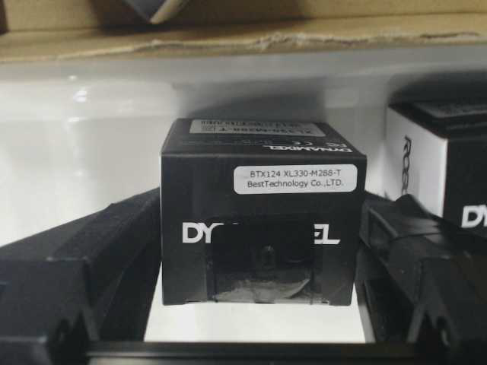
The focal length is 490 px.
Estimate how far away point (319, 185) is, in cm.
14.1
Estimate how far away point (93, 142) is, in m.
0.188
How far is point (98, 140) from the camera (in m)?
0.187
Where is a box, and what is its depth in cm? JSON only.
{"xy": [262, 206], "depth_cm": 14.2}
